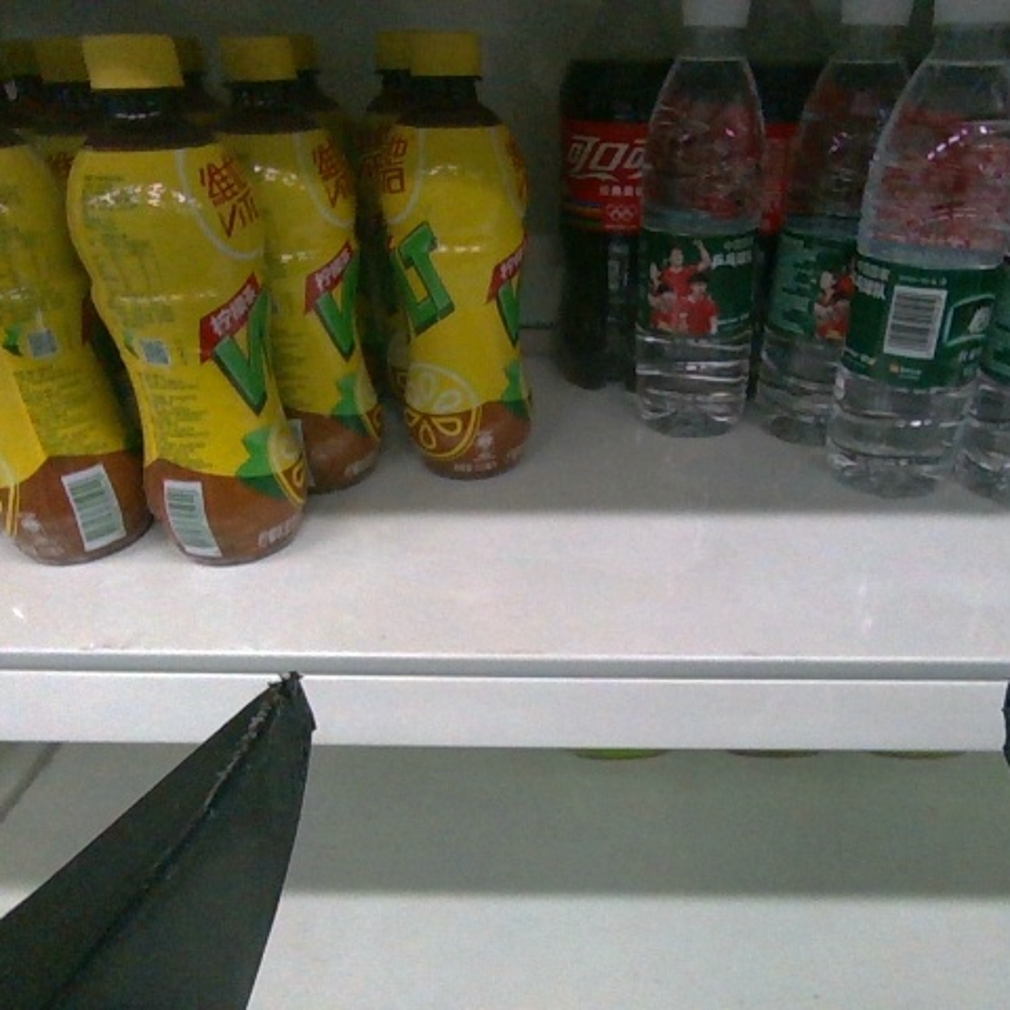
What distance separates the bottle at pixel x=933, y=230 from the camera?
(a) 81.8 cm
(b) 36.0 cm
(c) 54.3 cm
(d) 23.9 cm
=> (b)
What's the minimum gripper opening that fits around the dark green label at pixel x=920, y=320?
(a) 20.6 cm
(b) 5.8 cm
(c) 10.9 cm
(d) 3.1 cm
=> (b)
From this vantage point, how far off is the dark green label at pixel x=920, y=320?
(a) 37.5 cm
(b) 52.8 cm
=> (a)
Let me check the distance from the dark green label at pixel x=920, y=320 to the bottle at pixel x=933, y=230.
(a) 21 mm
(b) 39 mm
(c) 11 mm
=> (b)
